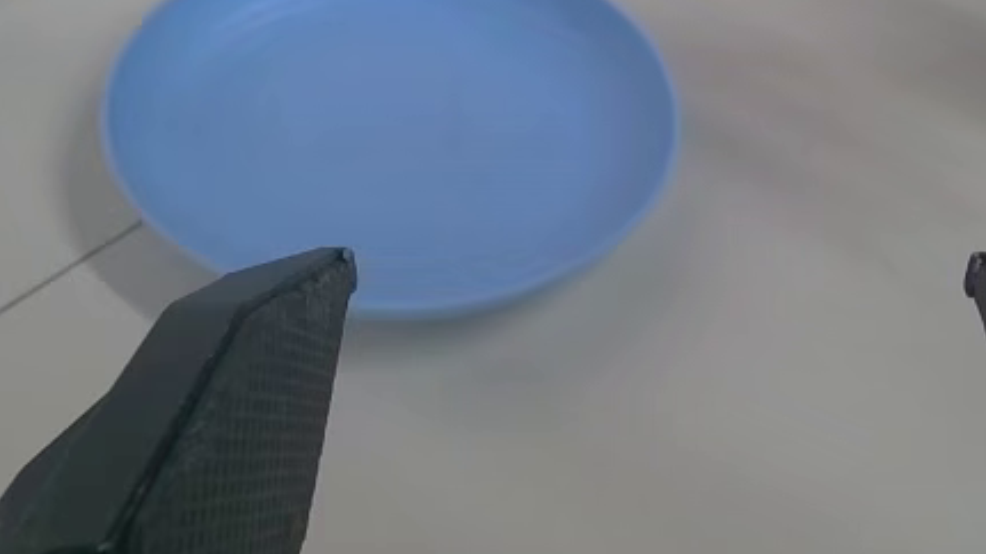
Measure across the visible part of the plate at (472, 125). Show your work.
True size ≈ 18.3 cm
Edge pixels: (104, 125), (676, 125)
Size in pixels = 676 - 104 = 572 px
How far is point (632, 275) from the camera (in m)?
0.287
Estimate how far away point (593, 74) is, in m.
0.341
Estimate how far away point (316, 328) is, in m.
0.091
